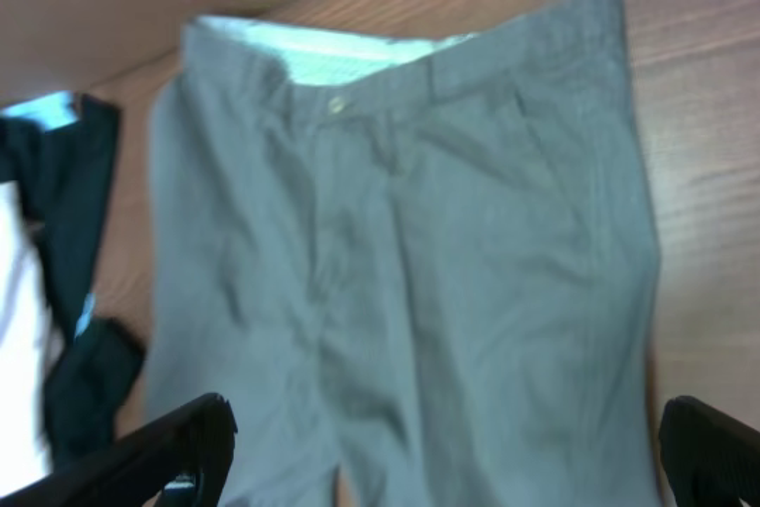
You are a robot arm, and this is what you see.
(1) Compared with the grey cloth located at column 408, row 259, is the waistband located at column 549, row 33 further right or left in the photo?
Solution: Right
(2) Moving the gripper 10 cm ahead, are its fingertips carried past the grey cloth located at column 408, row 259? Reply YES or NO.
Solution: NO
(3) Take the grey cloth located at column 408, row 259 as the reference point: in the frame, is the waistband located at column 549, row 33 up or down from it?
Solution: Up
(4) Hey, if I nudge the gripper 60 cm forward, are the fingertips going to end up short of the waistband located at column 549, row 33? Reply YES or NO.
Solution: NO
